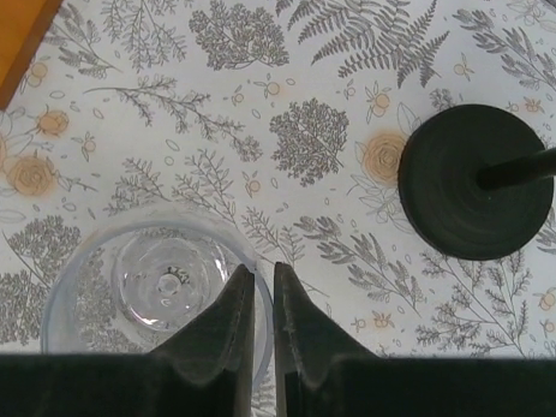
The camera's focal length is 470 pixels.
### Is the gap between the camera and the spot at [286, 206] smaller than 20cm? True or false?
False.

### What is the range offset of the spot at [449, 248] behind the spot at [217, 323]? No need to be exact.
24cm.

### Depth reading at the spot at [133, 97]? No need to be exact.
33cm.

